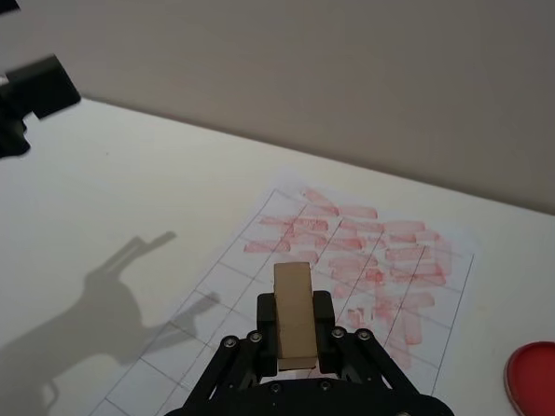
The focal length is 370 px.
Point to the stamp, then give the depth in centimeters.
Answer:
(294, 316), 15.7 centimeters

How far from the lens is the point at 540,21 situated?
272 millimetres

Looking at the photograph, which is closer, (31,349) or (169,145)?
(31,349)

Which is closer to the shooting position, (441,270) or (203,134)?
(441,270)

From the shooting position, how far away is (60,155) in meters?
0.428

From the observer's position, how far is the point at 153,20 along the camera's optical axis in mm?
412

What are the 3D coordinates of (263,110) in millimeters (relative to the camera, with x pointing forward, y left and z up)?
(443, 17, 118)

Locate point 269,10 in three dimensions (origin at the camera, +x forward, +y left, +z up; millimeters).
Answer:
(357, 8, 193)

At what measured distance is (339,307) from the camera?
284 mm

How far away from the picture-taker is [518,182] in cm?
35.1

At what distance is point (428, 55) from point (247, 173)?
0.205 metres

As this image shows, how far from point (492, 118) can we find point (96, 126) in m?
0.446

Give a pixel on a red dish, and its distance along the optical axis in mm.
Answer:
(547,382), 233 mm

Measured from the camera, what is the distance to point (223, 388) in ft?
0.391

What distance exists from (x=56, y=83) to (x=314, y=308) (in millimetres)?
147

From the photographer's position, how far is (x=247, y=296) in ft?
0.971

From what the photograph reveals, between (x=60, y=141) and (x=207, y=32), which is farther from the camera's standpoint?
(x=60, y=141)

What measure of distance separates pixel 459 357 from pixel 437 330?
0.074 ft

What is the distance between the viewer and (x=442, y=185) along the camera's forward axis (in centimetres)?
39.2
